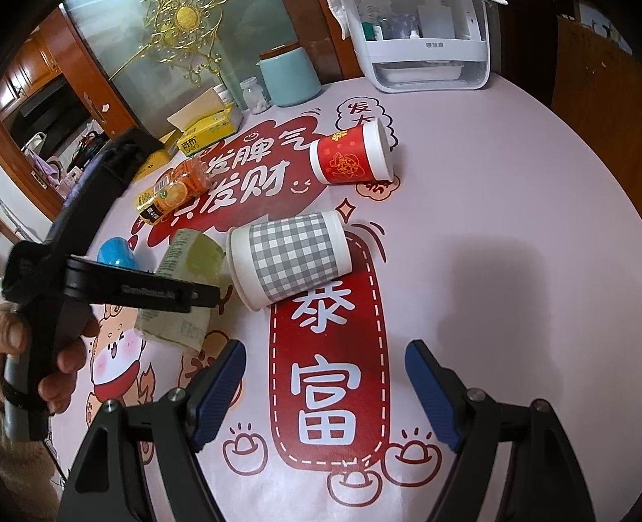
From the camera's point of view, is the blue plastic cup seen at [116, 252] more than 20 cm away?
Yes.
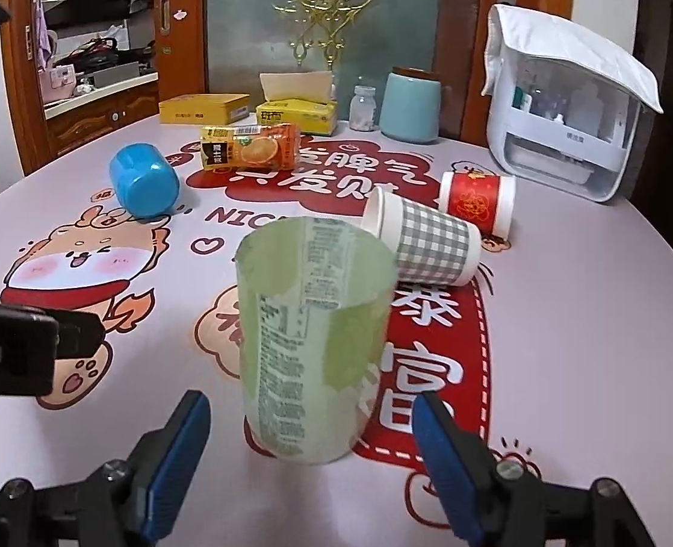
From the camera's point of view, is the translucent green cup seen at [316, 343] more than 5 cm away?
Yes.
